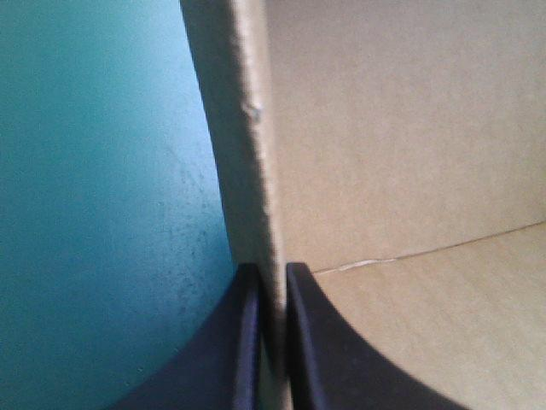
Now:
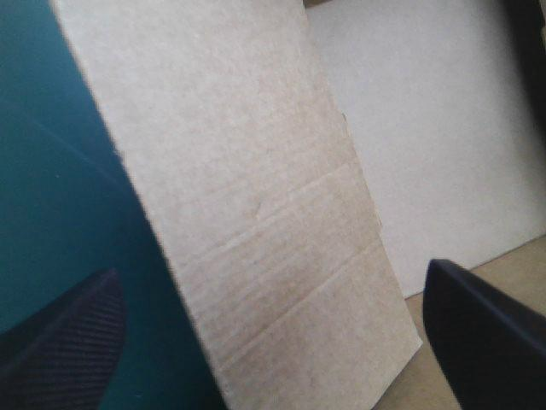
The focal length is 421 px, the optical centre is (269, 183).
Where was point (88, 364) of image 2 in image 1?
on the gripper
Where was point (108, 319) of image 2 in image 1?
on the gripper
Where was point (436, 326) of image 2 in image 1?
on the gripper
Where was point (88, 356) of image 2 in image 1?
on the gripper
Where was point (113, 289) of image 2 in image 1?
on the gripper
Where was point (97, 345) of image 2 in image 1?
on the gripper
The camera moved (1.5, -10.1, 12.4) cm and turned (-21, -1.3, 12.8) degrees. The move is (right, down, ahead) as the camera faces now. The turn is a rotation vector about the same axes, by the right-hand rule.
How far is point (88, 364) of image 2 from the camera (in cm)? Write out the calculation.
Match in image 1: it moves with the camera, so can't triangulate
Estimated depth ≈ 9.9 cm
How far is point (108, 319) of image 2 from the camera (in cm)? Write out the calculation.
Match in image 1: it moves with the camera, so can't triangulate
Estimated depth ≈ 10.8 cm
